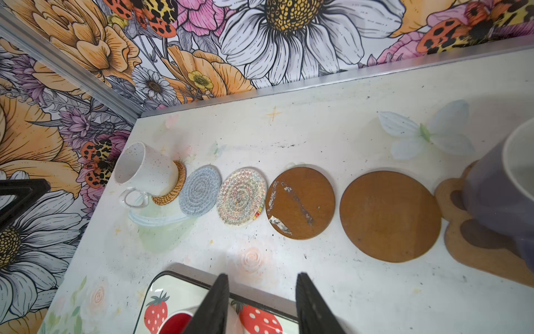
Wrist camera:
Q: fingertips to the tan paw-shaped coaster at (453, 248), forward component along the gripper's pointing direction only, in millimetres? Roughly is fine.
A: 88 mm
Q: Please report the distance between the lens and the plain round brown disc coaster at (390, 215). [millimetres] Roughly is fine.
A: 237 mm
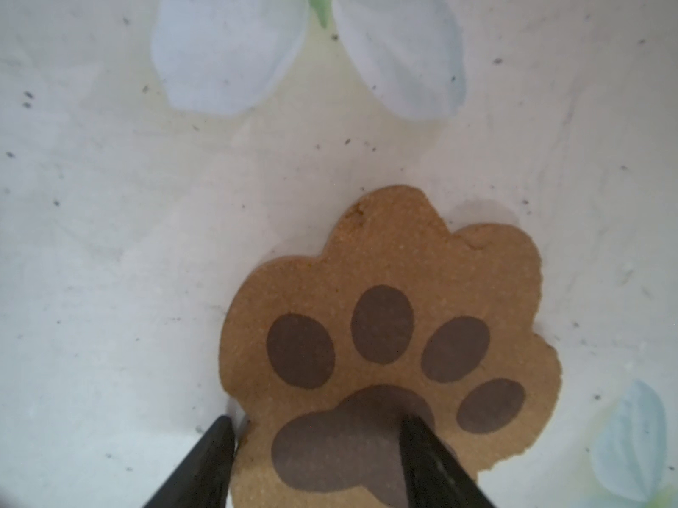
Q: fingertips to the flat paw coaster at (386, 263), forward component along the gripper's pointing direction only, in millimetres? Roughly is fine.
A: 18 mm
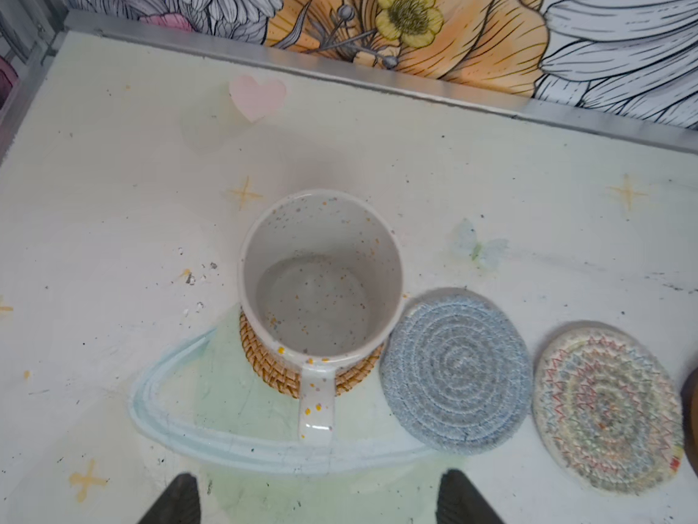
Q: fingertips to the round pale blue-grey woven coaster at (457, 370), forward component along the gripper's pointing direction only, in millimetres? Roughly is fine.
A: 168 mm
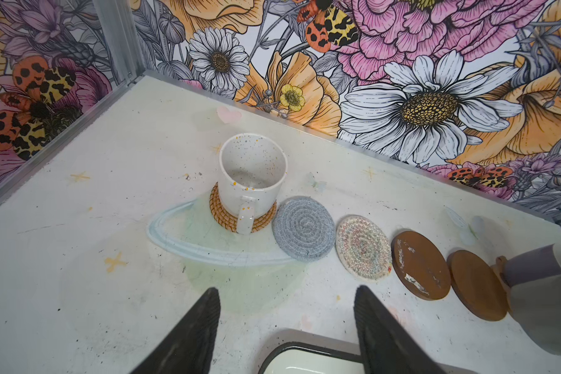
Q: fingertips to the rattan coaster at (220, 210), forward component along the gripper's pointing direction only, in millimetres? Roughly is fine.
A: 209 mm
